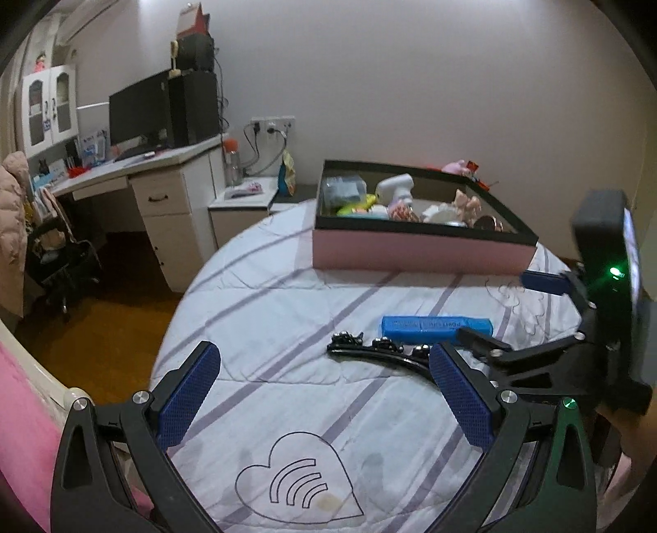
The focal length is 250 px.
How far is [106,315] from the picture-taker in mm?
1029

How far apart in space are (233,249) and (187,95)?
1011 mm

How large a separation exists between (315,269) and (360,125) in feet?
3.85

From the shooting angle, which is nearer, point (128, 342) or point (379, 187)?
point (379, 187)

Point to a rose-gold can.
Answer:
(487, 224)

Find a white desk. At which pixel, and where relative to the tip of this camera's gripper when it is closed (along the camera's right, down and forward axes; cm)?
(156, 193), offset (-68.7, -35.2, 72.2)

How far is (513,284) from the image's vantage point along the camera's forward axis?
0.24 metres

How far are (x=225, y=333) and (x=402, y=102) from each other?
1337 mm

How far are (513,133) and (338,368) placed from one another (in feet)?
5.49

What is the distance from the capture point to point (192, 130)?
2.931 ft

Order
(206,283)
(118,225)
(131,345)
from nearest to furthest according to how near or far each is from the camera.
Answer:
(206,283) → (131,345) → (118,225)

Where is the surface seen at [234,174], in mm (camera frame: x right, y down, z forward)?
(-460, -503, 1207)

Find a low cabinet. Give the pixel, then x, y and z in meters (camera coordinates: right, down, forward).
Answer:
[242,205], at (-0.349, -0.283, 1.052)

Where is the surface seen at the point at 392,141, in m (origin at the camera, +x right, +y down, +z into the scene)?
(0.372, -0.678, 1.176)

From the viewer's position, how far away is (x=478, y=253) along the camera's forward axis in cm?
23.9

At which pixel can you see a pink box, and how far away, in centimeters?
(419, 250), 24.2 centimeters

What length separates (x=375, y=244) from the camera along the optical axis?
24.0 centimetres

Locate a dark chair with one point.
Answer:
[62,263]

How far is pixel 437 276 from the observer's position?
251mm

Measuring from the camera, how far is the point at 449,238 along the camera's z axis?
23.1 centimetres

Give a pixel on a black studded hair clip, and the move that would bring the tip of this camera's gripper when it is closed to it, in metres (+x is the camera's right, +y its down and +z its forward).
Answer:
(378, 349), offset (0.040, 0.022, 0.040)

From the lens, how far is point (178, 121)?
2.779ft
